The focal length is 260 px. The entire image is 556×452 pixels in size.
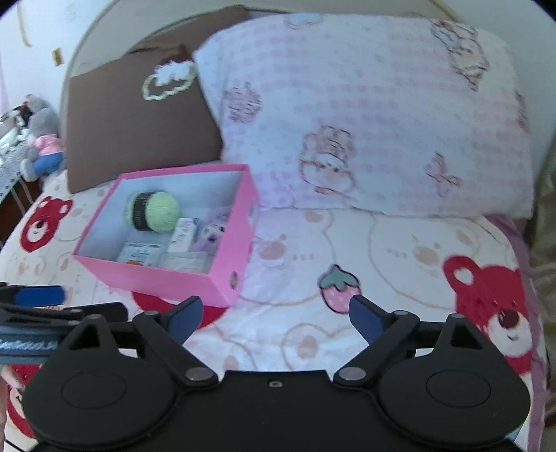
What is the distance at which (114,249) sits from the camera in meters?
0.439

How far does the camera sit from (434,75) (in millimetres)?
304

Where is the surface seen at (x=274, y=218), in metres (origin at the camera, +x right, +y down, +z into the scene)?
(-0.002, -0.042, 0.464)

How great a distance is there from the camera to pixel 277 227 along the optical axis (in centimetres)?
45.1

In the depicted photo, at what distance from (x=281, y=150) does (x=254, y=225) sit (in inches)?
5.38

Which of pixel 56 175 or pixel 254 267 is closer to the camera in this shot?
pixel 254 267

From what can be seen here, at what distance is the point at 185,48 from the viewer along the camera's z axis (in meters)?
0.408

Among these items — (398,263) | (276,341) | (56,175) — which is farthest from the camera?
(56,175)

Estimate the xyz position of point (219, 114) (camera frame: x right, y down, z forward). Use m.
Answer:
(-0.108, -0.245, 0.452)

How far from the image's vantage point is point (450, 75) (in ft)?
0.959

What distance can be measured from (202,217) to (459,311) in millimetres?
473

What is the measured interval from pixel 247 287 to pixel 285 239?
102 mm

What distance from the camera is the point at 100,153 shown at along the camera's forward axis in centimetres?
55.0

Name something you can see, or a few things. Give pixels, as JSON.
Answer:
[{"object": "grey stuffed animal", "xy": [42, 139]}]

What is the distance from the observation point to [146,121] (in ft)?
1.636

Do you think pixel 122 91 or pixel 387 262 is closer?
pixel 387 262

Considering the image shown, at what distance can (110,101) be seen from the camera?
0.496 m

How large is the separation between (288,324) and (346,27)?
1.569 feet
